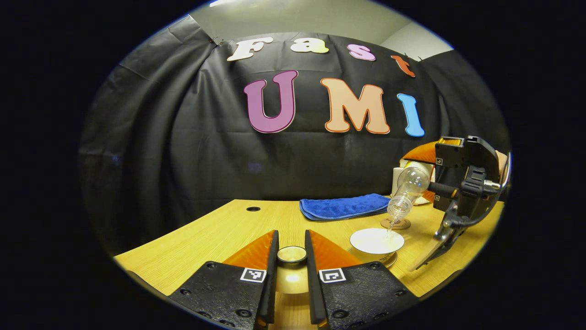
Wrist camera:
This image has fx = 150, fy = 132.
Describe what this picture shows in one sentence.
A fisheye view over a wooden table with black and orange gripper fingers in front, a white dish, a folded blue cloth, a second gripper by some clear glassware on the right, and colourful letters on a black curtain behind.

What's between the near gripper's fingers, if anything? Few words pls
A small round object with a pale top

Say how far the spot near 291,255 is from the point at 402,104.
94 centimetres

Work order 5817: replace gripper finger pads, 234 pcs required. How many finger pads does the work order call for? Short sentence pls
The work order calls for 234 pcs.

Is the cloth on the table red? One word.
No

